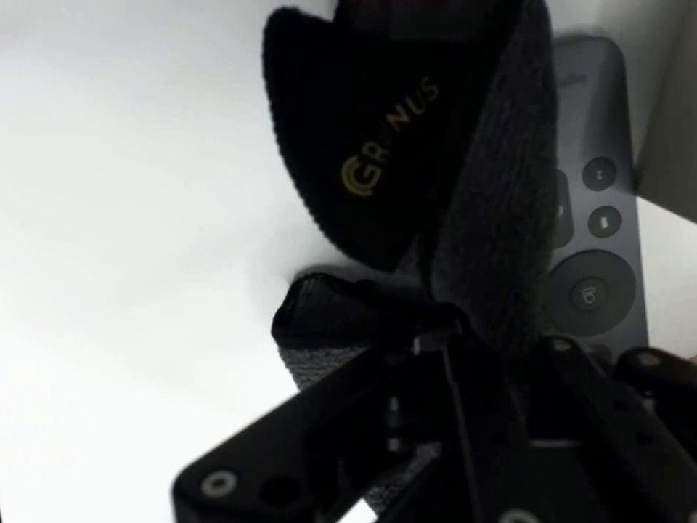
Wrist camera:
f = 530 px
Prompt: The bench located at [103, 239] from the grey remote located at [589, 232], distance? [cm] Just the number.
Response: 20.1

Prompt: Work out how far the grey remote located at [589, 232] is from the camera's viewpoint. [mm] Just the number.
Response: 211

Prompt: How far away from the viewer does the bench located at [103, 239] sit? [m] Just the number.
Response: 0.230

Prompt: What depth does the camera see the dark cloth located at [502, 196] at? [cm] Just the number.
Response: 11.6

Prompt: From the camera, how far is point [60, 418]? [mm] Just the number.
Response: 261

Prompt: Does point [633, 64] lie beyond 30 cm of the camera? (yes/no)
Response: No

